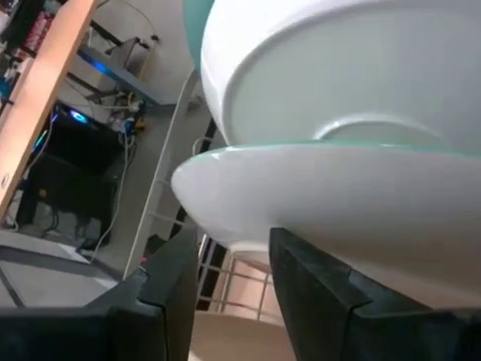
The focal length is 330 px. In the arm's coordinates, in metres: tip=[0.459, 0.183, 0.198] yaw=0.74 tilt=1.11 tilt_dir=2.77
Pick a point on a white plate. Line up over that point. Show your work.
White plate: pixel (410, 212)
Spot straight below the gripper: (448, 345)
Error right in the image ≈ 0.050 m (measured parallel to the ground, though from here the point appears left of the landing spot)
Error up in the image ≈ -0.001 m
Image right, in the arm's axes = (cos(yaw), sin(yaw)) = (cos(0.74), sin(0.74)) = (0.738, 0.674)
Image up, in the arm's axes = (-sin(yaw), cos(yaw)) = (-0.674, 0.738)
Move = error right × image right + error up × image up = 0.050 × (0.738, 0.674) + (-0.001) × (-0.674, 0.738) = (0.038, 0.033) m
Target = tip + move = (0.459, 0.183) + (0.038, 0.033) = (0.497, 0.216) m
Distance to move = √(0.038² + 0.033²) = 0.050 m
Lined up to begin with (within 0.02 m)? 0.050 ≥ 0.02, so no
